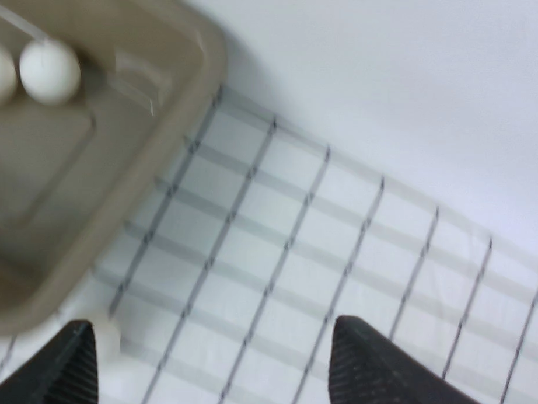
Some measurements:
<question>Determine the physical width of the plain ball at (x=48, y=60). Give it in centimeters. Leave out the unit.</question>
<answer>4.0</answer>
